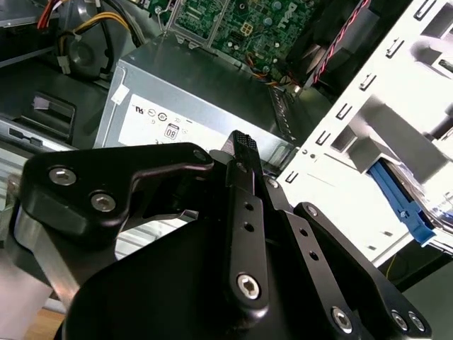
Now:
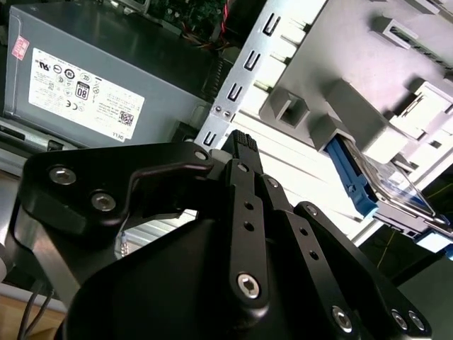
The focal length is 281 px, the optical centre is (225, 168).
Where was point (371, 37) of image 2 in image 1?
[417, 67]
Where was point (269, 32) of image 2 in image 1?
[364, 88]
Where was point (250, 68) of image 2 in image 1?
[340, 117]
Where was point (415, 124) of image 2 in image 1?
out of view
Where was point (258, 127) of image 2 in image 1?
hidden
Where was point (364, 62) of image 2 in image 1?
[408, 90]
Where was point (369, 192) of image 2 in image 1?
[424, 219]
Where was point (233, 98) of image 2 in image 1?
[320, 143]
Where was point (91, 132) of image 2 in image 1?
hidden
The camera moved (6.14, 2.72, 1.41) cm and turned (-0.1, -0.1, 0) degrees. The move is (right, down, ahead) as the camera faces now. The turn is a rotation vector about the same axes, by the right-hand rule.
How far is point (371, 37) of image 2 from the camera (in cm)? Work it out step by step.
Match in image 1: (417, 67)
Lens distortion: small
Without the rotation = (417, 67) rotated by (0.1, 0.1, 0) degrees = (418, 66)
Disparity in x = 418 - 371 = 47 px
Pixels from centre = 418 - 225 = 193 px
Depth = (focal length · move right - pixels from centre · move ahead) / disparity = (281 · 6.14 - 193 · 1.41) / 47 = (1725.34 - 272.13) / 47 = 1453.21 / 47 = 30.9 cm
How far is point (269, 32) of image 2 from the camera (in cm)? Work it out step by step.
Match in image 1: (364, 88)
Lens distortion: small
Without the rotation = (364, 88) rotated by (0.1, 0.1, 0) degrees = (365, 87)
Disparity in x = 365 - 269 = 96 px
Pixels from centre = 365 - 225 = 140 px
Depth = (focal length · move right - pixels from centre · move ahead) / disparity = (281 · 6.14 - 140 · 1.41) / 96 = (1725.34 - 197.4) / 96 = 1527.94 / 96 = 15.9 cm
